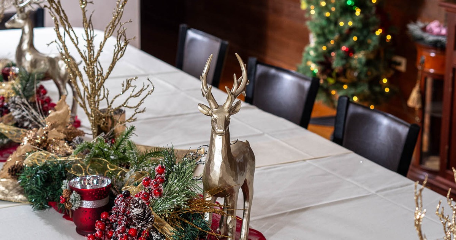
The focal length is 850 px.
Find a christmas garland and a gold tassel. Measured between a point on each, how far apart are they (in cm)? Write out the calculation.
Christmas garland: at (426, 36), depth ≈ 476.6 cm
Gold tassel: at (416, 89), depth ≈ 495.6 cm
Difference across the image ≈ 29.3 cm
Depth difference = 495.6 - 476.6 = 19.0 cm
Straight-line distance = √(difference across the image² + depth difference²) = √(29.3² + 19.0²) = 34.9 cm
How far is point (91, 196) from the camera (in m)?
2.318
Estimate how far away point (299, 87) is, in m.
3.569
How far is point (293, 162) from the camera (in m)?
2.922
